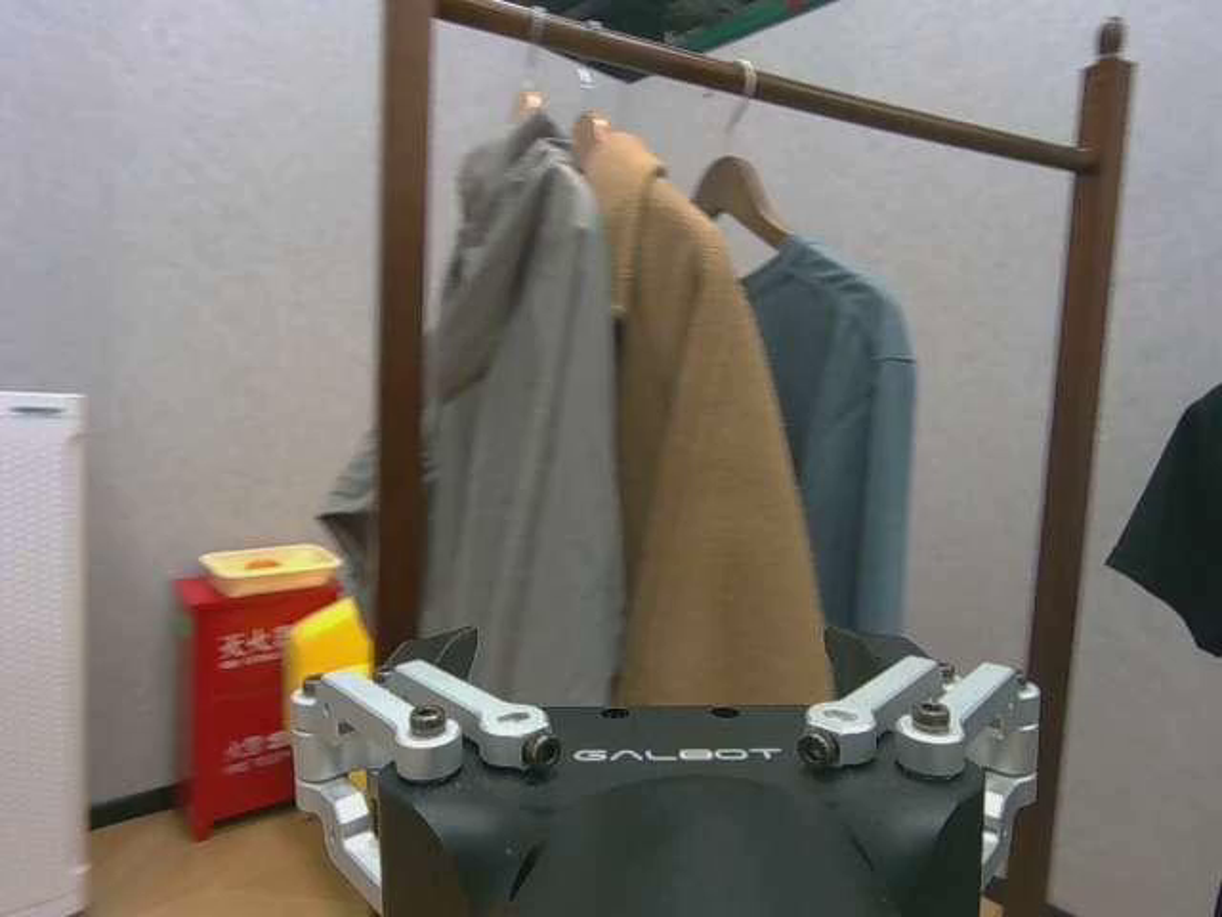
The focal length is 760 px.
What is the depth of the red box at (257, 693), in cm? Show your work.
Real size ≈ 50.3 cm
Endpoints: (257, 597), (257, 809)
Size in pixels = 809 − 597 = 212 px
Distance from the camera = focal length × real size ÷ size in pixels = 760 × 50.3 ÷ 212 = 180.3 cm
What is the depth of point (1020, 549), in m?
1.522
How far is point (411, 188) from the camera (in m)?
0.653
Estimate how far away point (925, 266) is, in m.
1.574
